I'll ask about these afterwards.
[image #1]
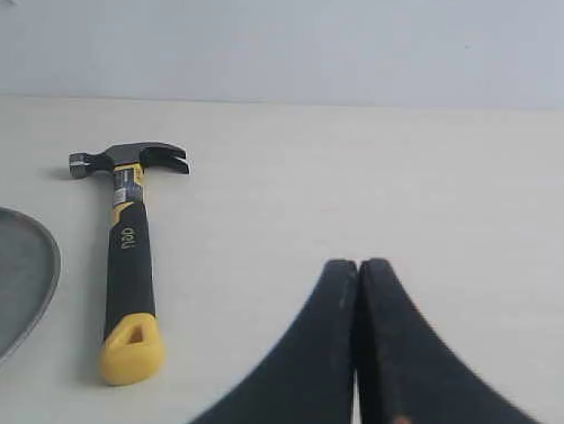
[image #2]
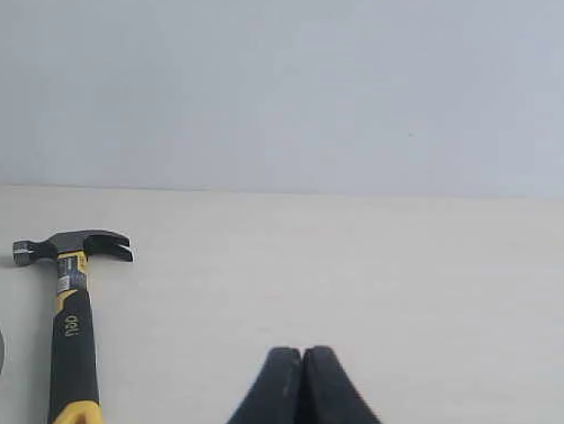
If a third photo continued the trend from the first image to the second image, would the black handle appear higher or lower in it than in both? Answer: lower
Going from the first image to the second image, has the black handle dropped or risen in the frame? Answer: dropped
